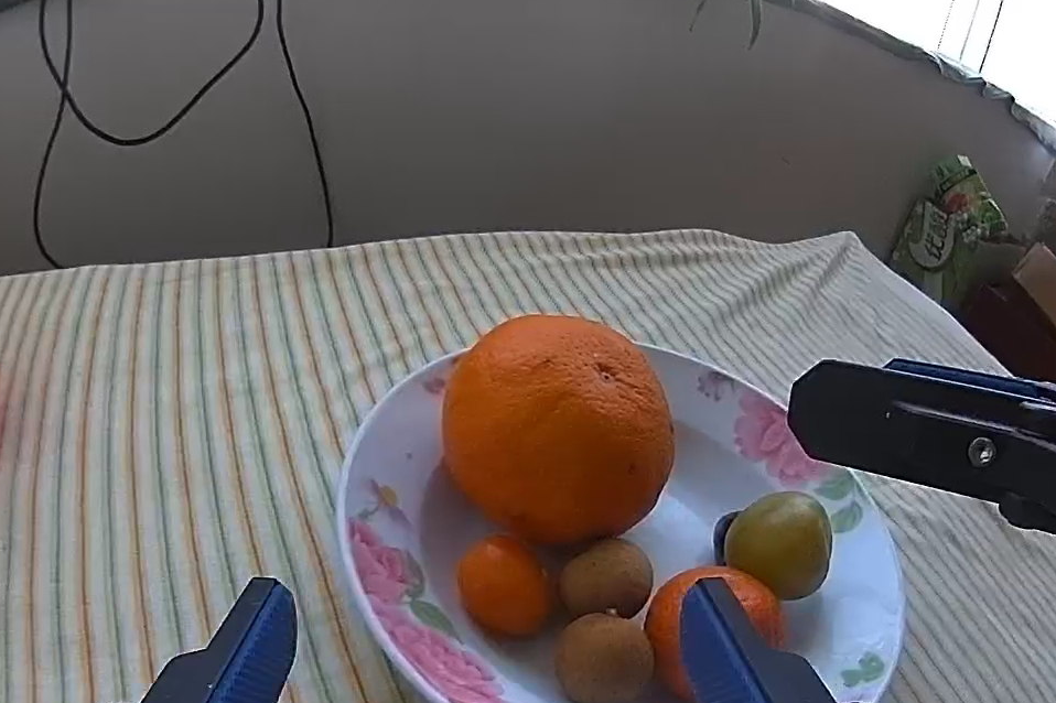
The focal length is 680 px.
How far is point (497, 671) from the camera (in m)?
0.162
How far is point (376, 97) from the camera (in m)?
0.478
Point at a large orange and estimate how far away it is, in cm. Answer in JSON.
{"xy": [553, 417], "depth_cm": 17.7}
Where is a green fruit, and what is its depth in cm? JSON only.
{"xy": [779, 541], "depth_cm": 17.3}
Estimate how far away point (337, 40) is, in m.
0.436
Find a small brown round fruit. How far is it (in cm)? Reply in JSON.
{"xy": [602, 650], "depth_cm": 15.8}
